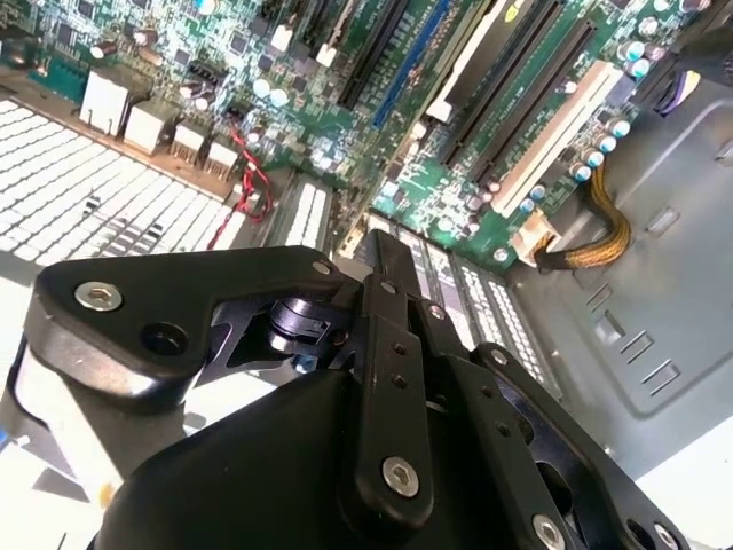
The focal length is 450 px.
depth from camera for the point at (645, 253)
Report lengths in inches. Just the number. 8.0
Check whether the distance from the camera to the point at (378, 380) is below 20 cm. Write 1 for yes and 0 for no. 1
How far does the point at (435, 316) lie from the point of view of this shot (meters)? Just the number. 0.123
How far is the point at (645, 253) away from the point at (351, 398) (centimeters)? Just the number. 18.1
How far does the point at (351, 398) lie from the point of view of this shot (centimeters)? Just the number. 8.0
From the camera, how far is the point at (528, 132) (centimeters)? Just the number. 23.7
